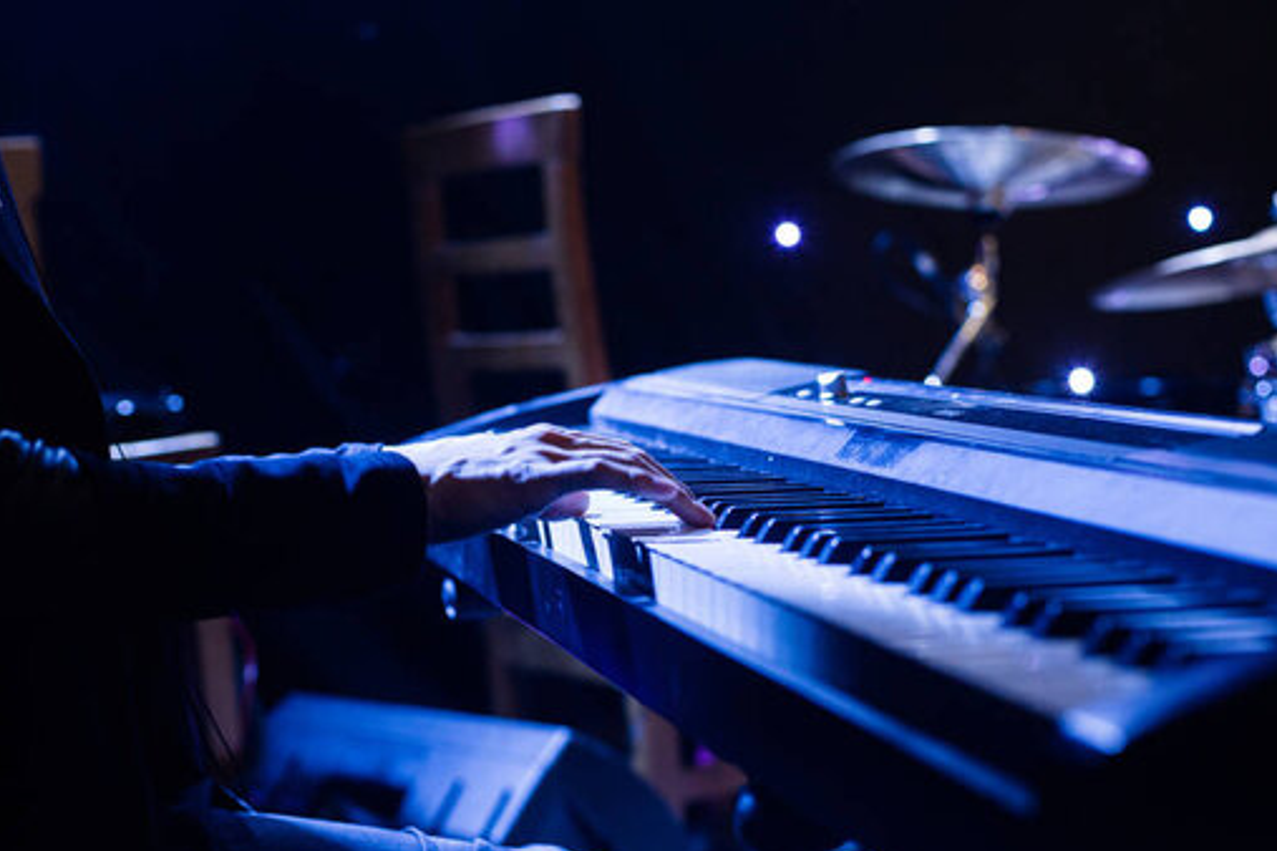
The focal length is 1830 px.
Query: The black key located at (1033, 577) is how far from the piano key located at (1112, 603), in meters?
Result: About 0.034m.
